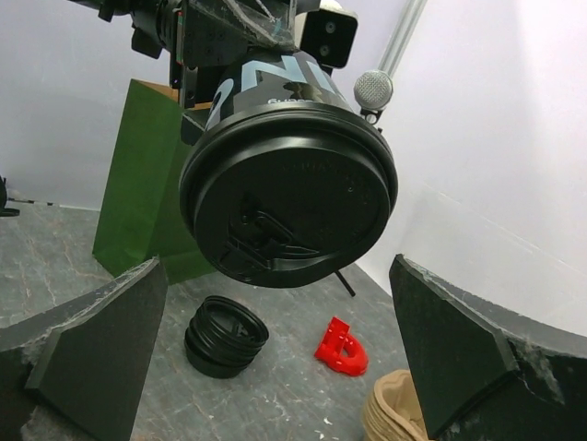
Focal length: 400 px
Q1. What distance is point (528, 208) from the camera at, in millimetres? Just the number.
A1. 691

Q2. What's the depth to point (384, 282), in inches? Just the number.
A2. 34.8

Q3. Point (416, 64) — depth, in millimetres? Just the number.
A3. 912

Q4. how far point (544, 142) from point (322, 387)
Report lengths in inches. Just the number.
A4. 21.6

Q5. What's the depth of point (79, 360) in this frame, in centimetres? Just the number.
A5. 8.4

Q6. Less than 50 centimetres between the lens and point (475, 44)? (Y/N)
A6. N

